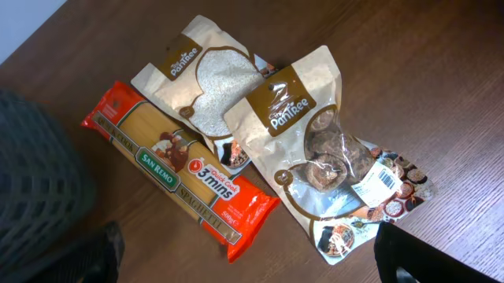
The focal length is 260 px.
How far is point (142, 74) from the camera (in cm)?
40.4
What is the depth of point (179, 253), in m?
0.348
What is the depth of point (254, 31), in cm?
39.3
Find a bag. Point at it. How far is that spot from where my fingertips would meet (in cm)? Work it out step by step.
Where the fingertips would meet: at (249, 235), depth ~ 9.5 cm
Bag: at (209, 73), depth ~ 36.8 cm
Ahead = object depth - fingertip depth = 36.8 - 9.5 = 27.3 cm
Right of the fingertips ~ -5.8 cm
Down from the fingertips ~ -13.3 cm
Total distance = sqrt(ahead**2 + right**2 + down**2) = sqrt(27.3**2 + (-5.8)**2 + (-13.3)**2) = 30.9 cm
